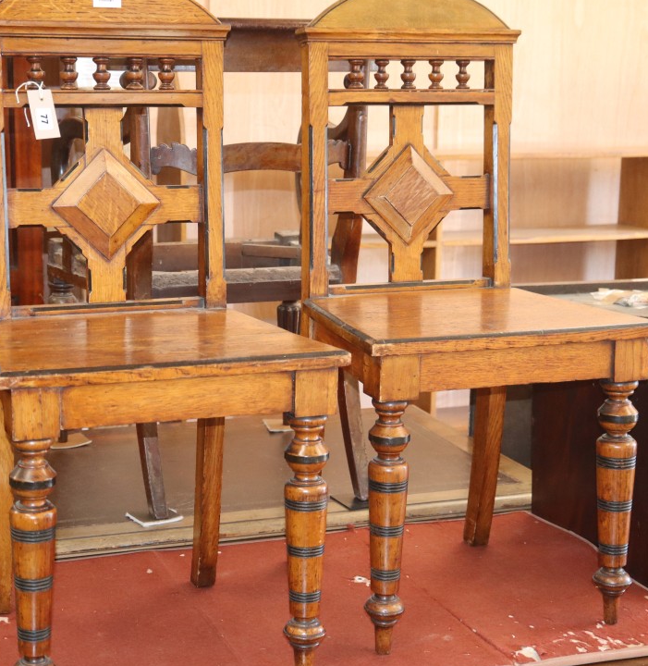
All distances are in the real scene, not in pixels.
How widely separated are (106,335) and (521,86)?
9.57 feet

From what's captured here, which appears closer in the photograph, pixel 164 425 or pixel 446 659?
pixel 446 659

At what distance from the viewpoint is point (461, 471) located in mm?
2725

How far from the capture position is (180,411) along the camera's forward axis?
1.56 meters

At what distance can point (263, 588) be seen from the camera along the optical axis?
206 cm

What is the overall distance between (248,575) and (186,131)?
2.09 meters

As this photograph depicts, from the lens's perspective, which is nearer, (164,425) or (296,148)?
(296,148)

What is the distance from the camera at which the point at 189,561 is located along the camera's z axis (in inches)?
86.7

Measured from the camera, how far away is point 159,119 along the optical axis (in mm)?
3354

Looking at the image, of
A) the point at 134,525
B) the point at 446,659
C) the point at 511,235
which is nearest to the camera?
the point at 446,659

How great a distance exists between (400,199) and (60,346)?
0.76 m

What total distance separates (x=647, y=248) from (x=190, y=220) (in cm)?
261

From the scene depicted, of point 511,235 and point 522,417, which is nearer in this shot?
point 522,417

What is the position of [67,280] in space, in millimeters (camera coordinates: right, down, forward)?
(-624, -127, 2676)

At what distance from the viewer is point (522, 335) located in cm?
173

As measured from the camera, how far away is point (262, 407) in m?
1.60

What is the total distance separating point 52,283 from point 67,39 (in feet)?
3.58

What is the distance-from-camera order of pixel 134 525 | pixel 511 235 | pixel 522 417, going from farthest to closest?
pixel 511 235 > pixel 522 417 > pixel 134 525

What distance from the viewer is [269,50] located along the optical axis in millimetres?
2501

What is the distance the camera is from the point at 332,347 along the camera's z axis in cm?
166

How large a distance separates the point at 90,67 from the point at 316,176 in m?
1.57

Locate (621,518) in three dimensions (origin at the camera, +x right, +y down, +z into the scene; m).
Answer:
(0.50, 0.31, 1.85)

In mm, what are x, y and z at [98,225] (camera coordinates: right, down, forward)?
(-392, -187, 1918)
